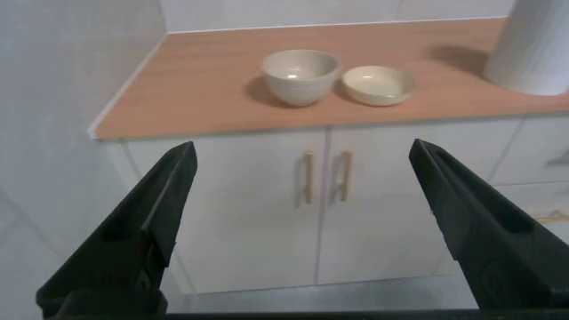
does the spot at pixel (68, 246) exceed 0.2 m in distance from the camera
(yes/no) yes
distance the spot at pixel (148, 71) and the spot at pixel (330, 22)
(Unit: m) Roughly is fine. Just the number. 0.59
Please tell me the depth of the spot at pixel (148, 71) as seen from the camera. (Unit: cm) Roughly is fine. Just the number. 67
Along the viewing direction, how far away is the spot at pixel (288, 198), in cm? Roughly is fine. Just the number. 66
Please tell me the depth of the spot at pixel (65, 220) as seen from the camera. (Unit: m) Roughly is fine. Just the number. 0.42
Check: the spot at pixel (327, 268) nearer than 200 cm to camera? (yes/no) yes
